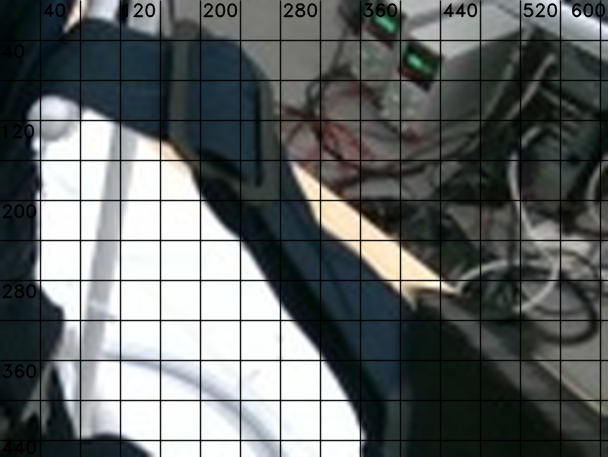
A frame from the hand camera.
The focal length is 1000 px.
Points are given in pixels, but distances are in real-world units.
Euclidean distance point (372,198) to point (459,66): 0.8 feet
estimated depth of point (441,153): 5.6 feet
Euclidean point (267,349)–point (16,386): 0.7 feet
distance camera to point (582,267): 5.0 feet
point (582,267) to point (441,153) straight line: 1.0 feet
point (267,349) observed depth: 1.2 feet
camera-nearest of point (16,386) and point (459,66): point (16,386)
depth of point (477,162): 5.4 feet
